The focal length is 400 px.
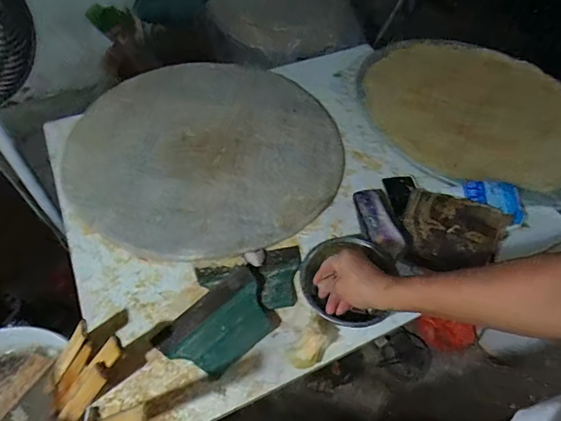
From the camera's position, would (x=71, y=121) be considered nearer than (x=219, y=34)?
Yes

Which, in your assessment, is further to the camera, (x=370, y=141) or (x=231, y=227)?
(x=370, y=141)

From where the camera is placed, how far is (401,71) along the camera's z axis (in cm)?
132.4

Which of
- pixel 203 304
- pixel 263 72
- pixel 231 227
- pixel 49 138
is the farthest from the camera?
pixel 263 72

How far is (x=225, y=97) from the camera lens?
40.70 inches

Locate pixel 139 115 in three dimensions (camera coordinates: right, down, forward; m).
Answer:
(-0.351, -0.238, 0.999)

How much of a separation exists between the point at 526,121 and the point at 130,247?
1.00m

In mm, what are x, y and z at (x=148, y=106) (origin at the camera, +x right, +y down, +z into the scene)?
(-334, -262, 1013)

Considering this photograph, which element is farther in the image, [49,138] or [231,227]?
[49,138]

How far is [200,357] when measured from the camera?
63.3 cm

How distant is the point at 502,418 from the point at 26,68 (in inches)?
62.03

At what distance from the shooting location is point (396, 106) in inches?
38.82

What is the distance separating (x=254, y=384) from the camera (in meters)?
0.63

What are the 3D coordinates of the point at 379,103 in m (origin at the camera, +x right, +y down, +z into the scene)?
(0.247, -0.269, 1.004)

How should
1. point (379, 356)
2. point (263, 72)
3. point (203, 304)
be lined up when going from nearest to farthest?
1. point (203, 304)
2. point (263, 72)
3. point (379, 356)

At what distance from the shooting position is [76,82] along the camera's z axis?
214.3cm

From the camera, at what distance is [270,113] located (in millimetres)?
1012

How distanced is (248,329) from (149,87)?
0.69 metres

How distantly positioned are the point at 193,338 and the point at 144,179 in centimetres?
37.6

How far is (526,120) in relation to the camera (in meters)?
1.02

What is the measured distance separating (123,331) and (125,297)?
0.06m

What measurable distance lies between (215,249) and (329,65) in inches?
32.34

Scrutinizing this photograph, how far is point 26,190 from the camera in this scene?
107.2cm
